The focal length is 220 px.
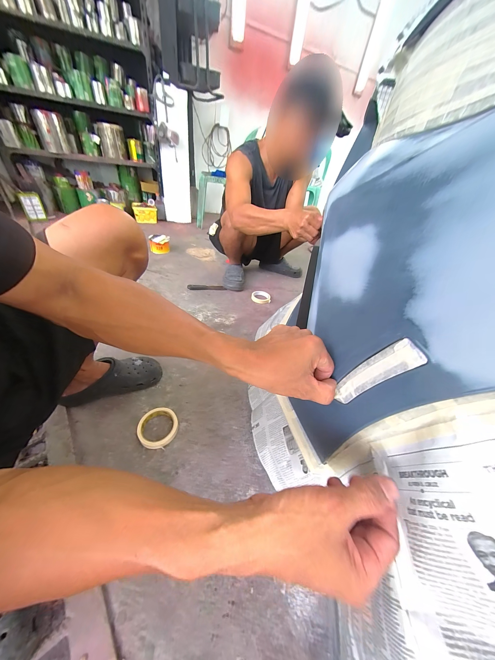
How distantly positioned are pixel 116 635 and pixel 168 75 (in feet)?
9.830

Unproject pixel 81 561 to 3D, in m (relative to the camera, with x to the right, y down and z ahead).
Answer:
(-0.129, 0.180, 0.167)

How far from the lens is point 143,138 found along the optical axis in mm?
1974

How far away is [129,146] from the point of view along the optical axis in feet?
6.278

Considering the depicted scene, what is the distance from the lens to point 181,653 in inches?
12.45

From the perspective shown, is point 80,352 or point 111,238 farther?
point 80,352

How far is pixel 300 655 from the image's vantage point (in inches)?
12.88

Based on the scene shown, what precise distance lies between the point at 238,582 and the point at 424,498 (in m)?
0.395

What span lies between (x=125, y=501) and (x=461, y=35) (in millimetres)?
479

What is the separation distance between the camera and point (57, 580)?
16.5cm

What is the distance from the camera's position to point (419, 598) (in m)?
0.181

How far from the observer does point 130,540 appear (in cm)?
17.4

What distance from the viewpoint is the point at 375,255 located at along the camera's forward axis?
216 mm

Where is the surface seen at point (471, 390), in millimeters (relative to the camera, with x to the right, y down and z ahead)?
(160, 43, 154)

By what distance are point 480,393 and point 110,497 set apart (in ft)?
1.005

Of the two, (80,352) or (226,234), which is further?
(226,234)

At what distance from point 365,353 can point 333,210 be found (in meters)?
0.198

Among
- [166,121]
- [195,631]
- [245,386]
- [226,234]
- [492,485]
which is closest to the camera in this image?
[492,485]

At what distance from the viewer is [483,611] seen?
6.05 inches

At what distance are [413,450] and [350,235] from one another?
23.2cm

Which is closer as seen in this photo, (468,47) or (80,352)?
(468,47)

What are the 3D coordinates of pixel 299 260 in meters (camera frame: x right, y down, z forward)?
(0.404, -0.542, 1.680)

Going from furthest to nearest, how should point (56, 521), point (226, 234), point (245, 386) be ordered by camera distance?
1. point (226, 234)
2. point (245, 386)
3. point (56, 521)
